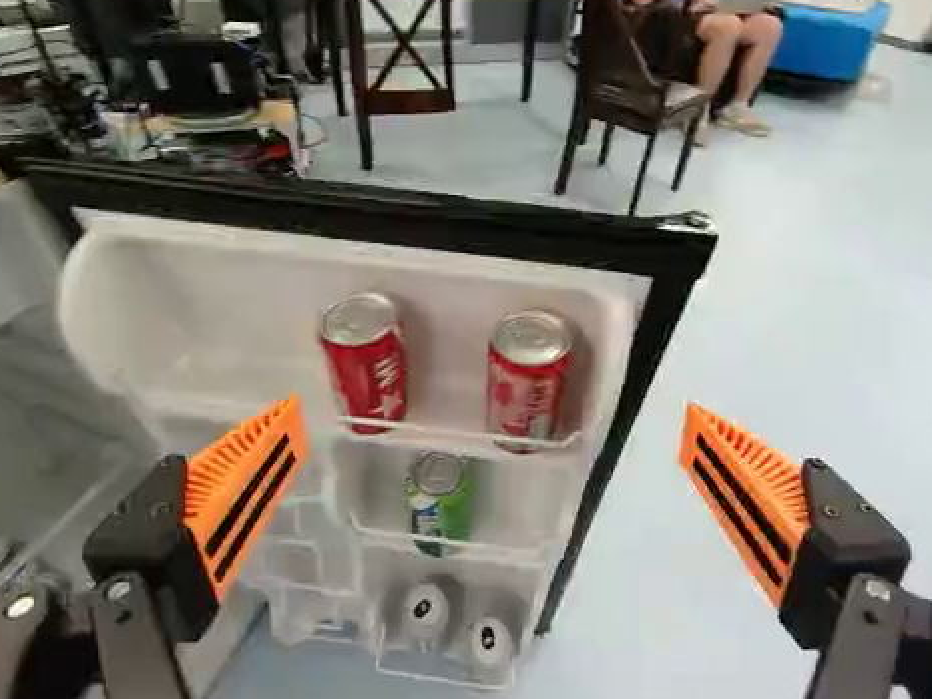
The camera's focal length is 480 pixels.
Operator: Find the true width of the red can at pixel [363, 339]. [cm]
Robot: 5.1 cm.
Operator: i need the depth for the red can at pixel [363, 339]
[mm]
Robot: 309 mm.
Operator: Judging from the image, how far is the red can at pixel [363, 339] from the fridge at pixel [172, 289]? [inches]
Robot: 7.0 in.
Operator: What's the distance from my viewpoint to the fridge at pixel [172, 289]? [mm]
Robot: 366 mm.
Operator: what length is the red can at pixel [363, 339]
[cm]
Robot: 9.1 cm.
